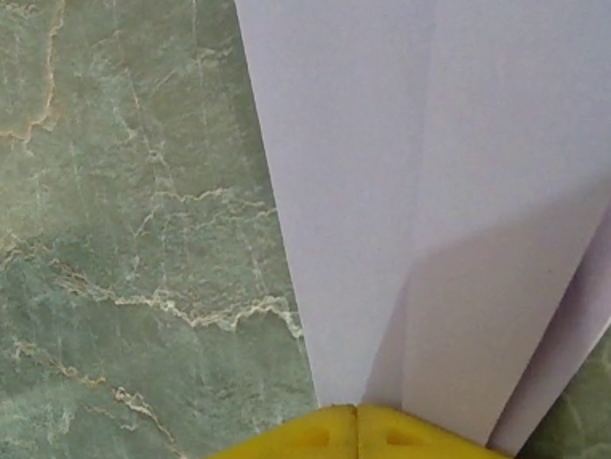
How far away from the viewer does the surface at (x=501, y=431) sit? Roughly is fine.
3in

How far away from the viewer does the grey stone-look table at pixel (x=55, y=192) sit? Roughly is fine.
6in

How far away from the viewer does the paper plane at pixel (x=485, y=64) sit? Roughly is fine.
3in

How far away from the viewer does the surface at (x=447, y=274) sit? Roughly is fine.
3in

